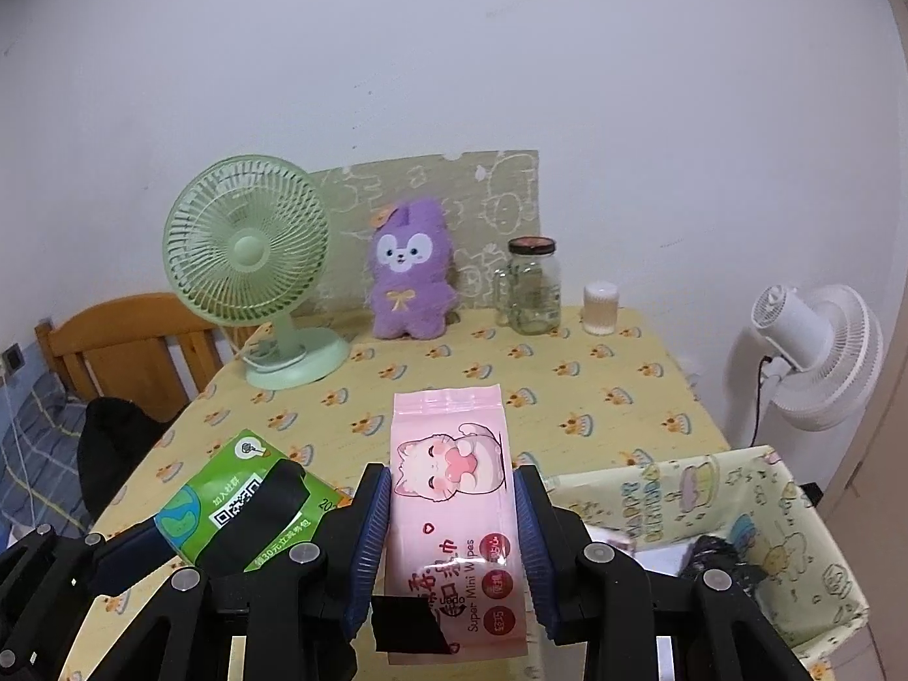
* **real distance the mint-green plastic desk fan located at column 245, row 233 to the purple plush toy located at column 412, row 298:** 0.274 meters
* **the purple plush toy width:** 0.119 meters
* **distance camera to the purple plush toy:** 0.600 meters
* **the pink wipes pack depth:** 0.106 meters
